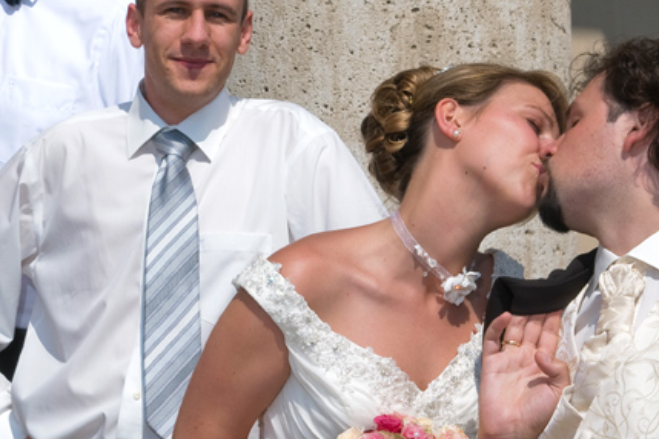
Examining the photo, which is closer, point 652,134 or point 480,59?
point 652,134

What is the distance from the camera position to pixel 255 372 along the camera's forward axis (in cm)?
261

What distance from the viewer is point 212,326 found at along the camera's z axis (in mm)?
2880

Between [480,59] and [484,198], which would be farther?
[480,59]

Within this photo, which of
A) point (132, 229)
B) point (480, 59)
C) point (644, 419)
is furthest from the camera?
point (480, 59)

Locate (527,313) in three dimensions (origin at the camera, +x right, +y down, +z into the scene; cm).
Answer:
(32, 15, 256)

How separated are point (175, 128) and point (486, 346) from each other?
2.63ft

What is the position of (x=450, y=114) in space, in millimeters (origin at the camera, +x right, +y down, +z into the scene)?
(207, -180, 2726)

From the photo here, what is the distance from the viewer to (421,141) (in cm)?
281

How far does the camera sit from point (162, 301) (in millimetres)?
2889

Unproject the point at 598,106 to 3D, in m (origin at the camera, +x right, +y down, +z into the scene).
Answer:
(0.42, -0.18, 2.50)

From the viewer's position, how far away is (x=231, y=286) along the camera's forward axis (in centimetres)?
294

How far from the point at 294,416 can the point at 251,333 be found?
0.16m

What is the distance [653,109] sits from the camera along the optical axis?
2431 mm

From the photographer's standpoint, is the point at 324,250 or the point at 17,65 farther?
the point at 17,65

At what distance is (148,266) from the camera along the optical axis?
2.89 m

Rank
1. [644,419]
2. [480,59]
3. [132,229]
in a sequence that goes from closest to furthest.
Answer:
[644,419]
[132,229]
[480,59]

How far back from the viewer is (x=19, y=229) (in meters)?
3.03

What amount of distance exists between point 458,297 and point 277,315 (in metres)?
0.32

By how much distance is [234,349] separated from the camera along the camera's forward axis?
8.56 ft

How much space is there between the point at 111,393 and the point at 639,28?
7326 mm

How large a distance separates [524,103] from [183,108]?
2.19 ft

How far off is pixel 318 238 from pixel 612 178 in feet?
1.70
